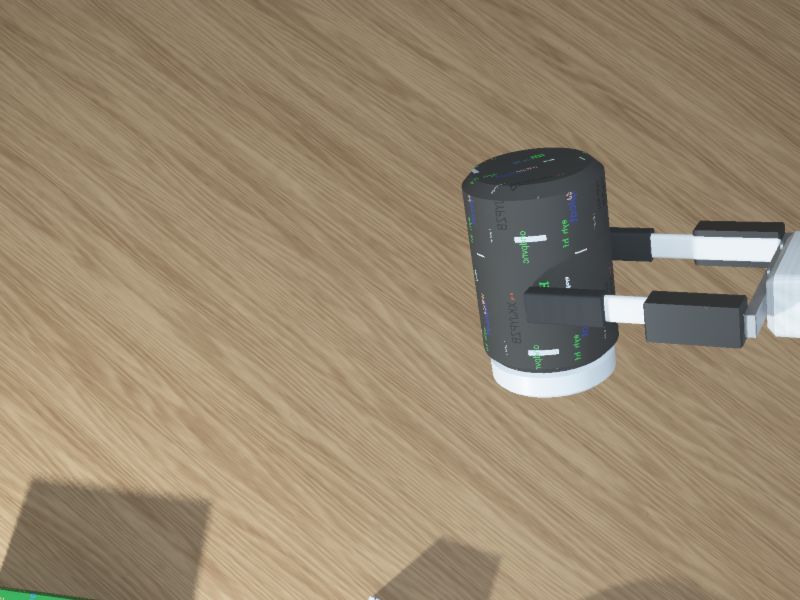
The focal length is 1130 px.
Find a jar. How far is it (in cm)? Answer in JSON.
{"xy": [540, 245], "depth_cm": 57.5}
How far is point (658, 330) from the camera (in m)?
0.54
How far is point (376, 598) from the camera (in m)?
0.82
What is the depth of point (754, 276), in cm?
92.1
